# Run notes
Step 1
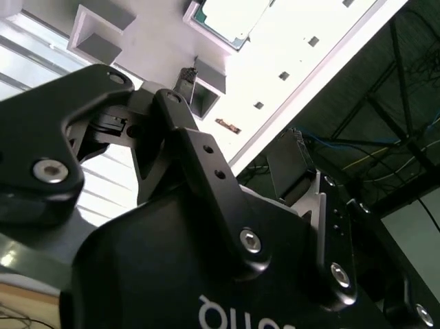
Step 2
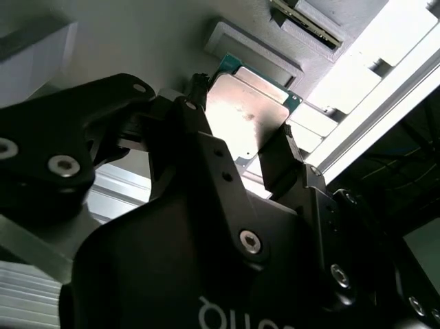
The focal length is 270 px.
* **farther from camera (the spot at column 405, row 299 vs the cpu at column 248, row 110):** The cpu at column 248, row 110.
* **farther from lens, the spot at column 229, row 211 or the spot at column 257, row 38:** The spot at column 257, row 38.
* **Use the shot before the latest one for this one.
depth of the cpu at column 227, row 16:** 8.5 inches.
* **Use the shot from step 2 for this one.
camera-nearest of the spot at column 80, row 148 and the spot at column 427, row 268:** The spot at column 80, row 148.
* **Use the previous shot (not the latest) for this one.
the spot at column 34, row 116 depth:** 2.8 inches.
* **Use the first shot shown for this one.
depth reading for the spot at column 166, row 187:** 3.8 inches.
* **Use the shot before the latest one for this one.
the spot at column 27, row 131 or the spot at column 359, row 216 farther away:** The spot at column 359, row 216.
